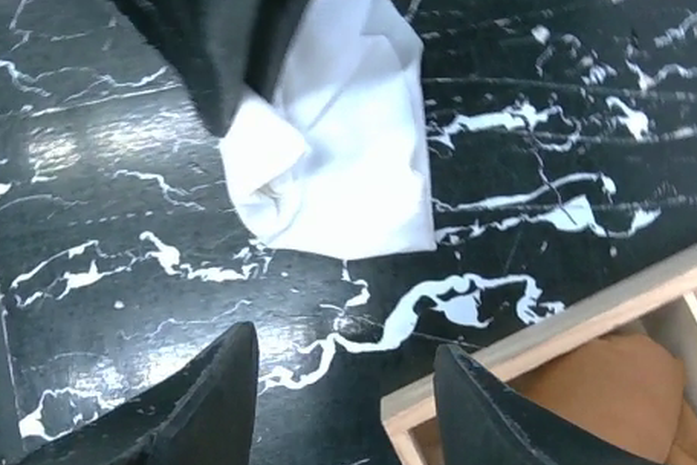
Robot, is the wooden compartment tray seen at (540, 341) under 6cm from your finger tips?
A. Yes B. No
B

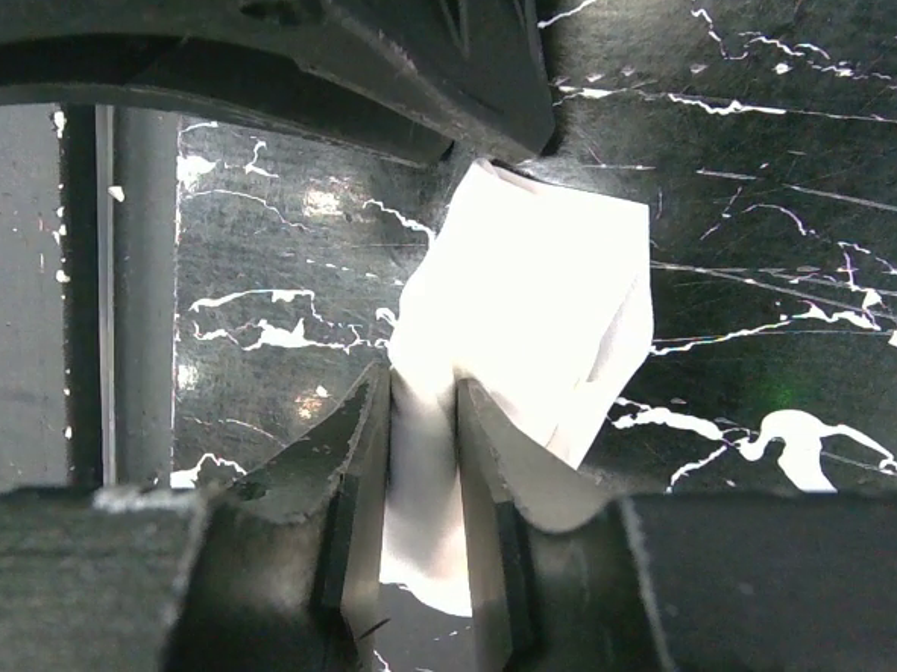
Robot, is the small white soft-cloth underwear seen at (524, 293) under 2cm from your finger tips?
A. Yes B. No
B

